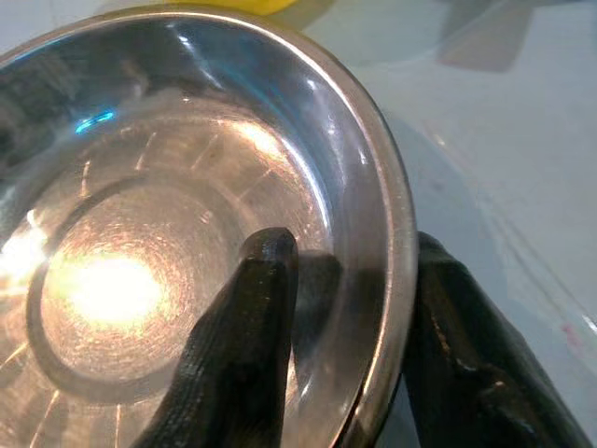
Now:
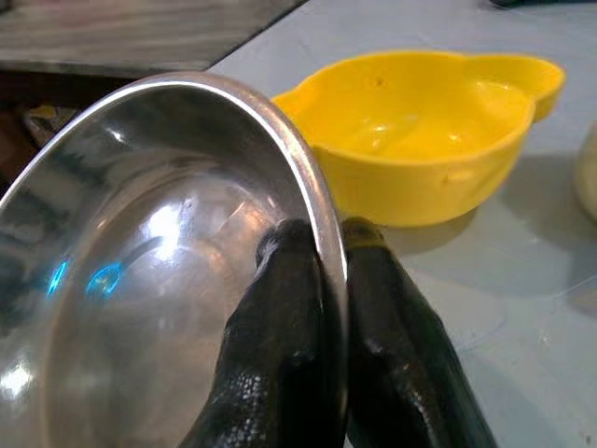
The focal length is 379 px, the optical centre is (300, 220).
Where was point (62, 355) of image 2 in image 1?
out of view
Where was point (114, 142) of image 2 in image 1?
moved
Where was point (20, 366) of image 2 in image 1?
out of view
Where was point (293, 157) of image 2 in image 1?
moved
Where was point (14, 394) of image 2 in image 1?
out of view
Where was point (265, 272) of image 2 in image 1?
on the gripper
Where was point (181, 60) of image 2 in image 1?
out of view
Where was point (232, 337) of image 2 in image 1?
on the gripper
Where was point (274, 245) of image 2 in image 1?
on the gripper
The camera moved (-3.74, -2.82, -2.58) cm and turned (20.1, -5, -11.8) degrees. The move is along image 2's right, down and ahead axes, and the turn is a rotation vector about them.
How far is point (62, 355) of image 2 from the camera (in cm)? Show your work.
Same point in image 1: out of view, so can't triangulate
Depth by eye ≈ 15.4 cm
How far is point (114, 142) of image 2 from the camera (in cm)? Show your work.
Same point in image 1: it moved, so can't triangulate
Depth by eye ≈ 14.5 cm
